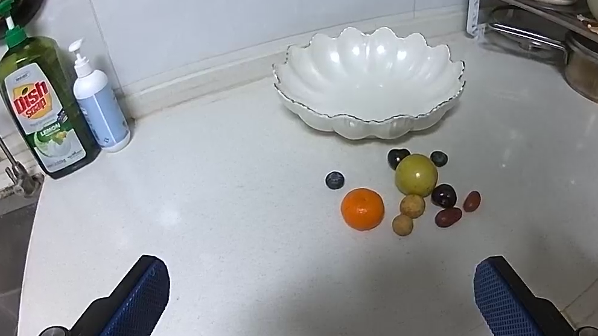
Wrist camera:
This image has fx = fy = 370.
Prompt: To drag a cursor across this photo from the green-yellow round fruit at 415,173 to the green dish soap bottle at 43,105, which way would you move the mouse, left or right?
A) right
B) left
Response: B

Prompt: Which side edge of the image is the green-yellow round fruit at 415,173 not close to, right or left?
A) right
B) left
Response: B

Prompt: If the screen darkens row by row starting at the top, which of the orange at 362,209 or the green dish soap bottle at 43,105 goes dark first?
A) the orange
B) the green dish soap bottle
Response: B

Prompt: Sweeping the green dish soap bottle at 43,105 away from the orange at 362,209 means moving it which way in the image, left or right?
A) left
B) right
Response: A

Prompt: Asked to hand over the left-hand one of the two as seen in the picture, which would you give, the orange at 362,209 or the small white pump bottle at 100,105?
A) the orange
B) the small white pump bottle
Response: B

